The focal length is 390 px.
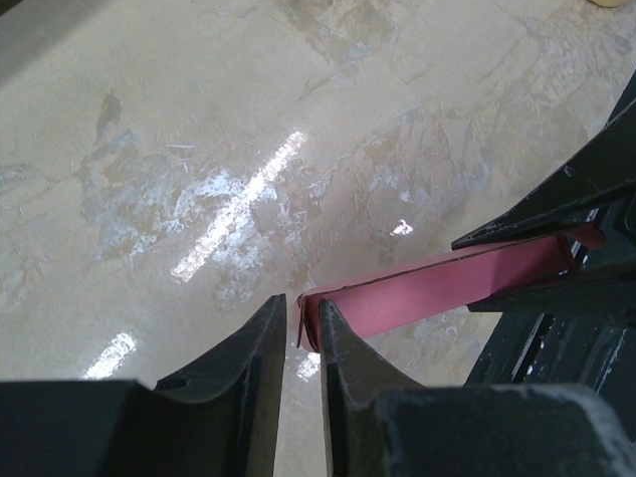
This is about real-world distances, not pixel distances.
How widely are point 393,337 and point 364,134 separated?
0.161 metres

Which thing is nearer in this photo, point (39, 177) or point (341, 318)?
point (341, 318)

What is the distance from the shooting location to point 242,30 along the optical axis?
12.02 inches

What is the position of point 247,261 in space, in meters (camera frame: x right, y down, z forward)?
(-0.050, 0.016, 0.278)

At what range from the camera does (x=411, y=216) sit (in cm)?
31.2

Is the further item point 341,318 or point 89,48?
point 89,48

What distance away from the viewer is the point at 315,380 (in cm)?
27.5

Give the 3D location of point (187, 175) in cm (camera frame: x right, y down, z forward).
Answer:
(-9.2, -4.5, 27.8)

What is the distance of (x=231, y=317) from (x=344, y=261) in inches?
3.57

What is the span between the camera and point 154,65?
0.285m

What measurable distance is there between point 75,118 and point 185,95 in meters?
0.075

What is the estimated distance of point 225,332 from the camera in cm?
26.7

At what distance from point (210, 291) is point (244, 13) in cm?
21.8

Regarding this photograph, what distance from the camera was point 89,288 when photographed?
9.95 inches

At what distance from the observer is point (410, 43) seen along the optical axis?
339 millimetres

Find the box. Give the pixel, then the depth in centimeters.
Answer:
(448,288), 16.9 centimeters

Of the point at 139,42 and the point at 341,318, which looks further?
the point at 139,42

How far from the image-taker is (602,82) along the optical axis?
384 millimetres
